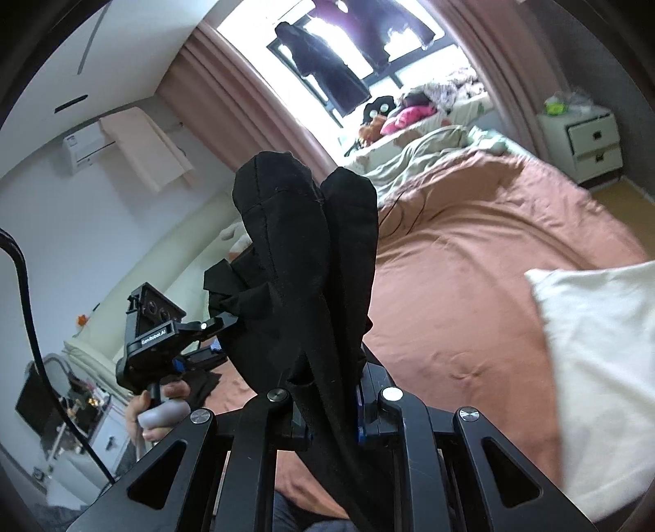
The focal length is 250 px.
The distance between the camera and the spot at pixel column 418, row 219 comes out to 31.0 inches.
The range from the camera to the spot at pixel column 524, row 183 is 21.8 inches.
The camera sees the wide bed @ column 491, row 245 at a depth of 19.9 inches.
